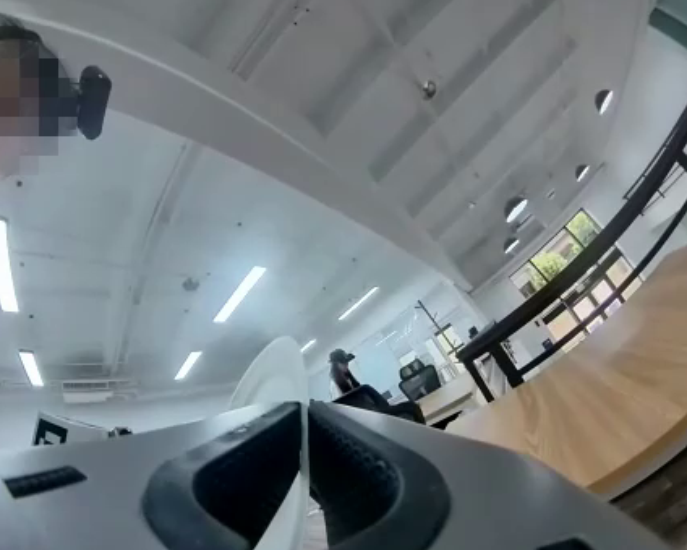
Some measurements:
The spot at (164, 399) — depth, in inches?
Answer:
170.4
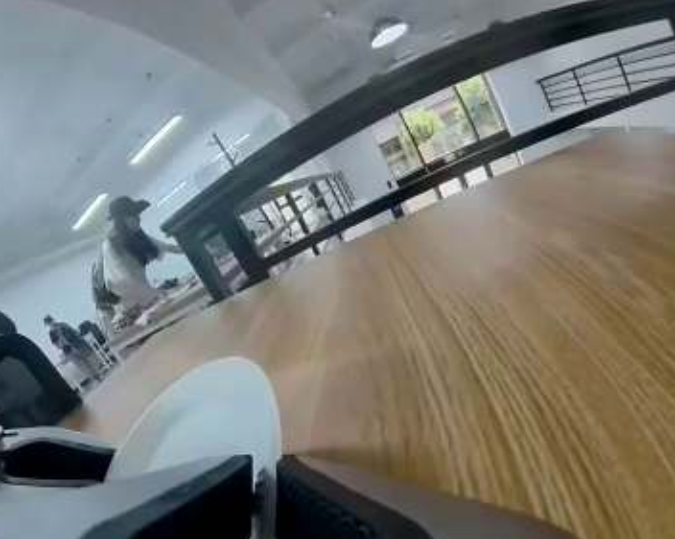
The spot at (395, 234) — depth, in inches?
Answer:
19.2
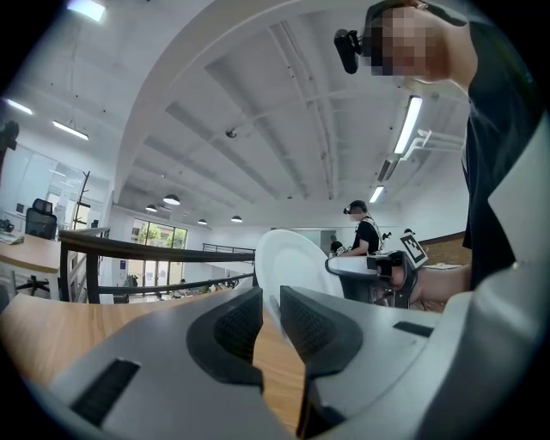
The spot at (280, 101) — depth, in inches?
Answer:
76.8
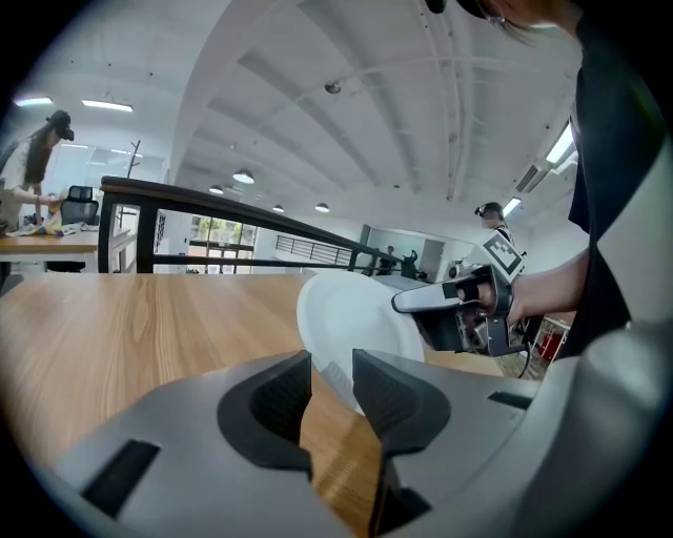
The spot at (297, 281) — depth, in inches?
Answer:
25.6
